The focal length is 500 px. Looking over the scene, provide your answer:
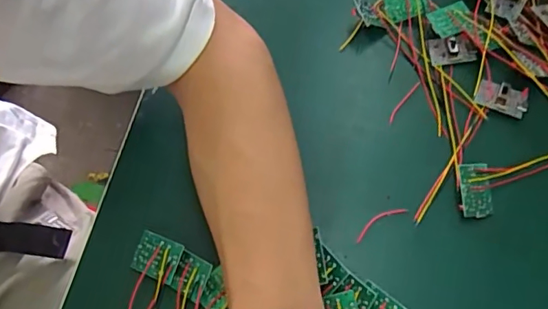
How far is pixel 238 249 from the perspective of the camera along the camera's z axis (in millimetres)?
273

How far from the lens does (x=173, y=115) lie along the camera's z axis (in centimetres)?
38.4

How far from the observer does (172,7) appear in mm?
302

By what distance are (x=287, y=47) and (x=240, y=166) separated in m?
0.18

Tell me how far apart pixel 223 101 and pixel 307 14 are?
6.95 inches

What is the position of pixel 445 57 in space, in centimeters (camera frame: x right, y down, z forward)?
(13.7, -7.8, 39.9)

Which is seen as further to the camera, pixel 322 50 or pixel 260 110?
pixel 322 50

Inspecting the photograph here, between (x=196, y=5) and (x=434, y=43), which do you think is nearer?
(x=196, y=5)

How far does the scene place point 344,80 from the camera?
403 millimetres

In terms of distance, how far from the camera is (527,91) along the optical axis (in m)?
0.38

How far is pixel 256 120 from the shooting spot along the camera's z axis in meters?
0.30

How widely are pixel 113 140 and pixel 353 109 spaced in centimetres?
93.1

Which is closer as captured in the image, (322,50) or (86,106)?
(322,50)

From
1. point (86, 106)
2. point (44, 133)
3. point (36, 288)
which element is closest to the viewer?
point (36, 288)

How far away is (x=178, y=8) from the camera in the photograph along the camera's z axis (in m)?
0.30

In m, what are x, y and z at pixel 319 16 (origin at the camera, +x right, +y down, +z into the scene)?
(0.040, -0.121, 0.436)

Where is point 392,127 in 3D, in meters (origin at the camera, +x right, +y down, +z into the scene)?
(0.088, -0.020, 0.372)

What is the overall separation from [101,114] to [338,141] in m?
0.94

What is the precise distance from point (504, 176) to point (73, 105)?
1.06 m

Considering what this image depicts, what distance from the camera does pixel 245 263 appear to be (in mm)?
270

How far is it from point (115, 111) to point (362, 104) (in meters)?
0.92

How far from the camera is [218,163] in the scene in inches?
11.67

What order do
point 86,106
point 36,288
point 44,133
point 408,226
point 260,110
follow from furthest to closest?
point 86,106 > point 44,133 > point 36,288 > point 408,226 > point 260,110
